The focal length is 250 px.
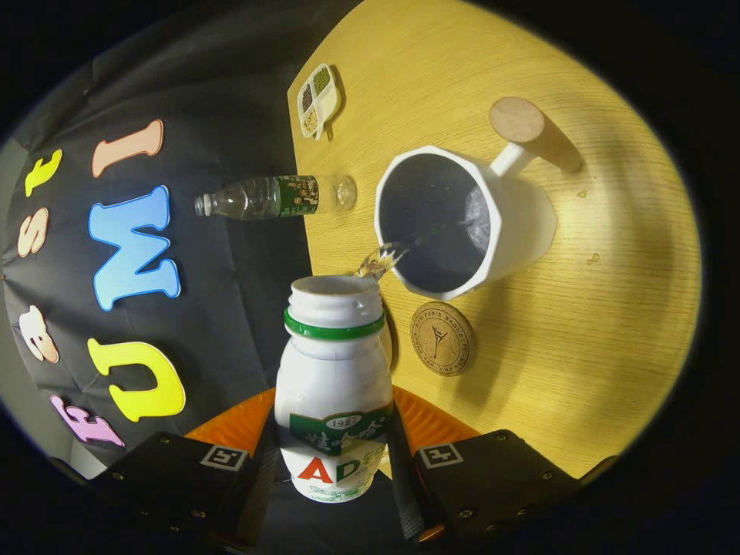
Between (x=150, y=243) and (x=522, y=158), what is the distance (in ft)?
2.442

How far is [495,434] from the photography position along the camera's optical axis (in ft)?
0.231

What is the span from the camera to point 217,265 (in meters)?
0.553

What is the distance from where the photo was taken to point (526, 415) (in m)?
0.148

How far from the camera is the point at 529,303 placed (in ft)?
0.498

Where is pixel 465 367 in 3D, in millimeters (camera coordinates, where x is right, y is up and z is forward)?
(91, -93, 210)

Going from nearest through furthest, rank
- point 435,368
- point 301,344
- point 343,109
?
point 301,344
point 435,368
point 343,109

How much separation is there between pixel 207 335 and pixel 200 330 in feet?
0.080

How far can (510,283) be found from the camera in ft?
0.537

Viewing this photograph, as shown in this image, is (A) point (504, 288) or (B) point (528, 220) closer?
(B) point (528, 220)

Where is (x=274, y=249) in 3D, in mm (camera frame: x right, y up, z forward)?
(-243, 86, 616)

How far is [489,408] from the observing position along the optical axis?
0.184 m

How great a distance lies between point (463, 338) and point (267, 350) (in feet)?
1.783

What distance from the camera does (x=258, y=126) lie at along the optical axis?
0.596 m

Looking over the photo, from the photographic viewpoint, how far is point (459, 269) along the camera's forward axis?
13.1cm

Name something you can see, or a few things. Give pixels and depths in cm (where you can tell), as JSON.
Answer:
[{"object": "small divided dish", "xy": [319, 100], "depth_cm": 33.7}, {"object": "wooden counter", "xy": [607, 308]}, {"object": "clear plastic water bottle", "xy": [272, 196]}]

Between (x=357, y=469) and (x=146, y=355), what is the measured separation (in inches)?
26.82

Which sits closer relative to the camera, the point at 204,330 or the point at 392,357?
the point at 392,357
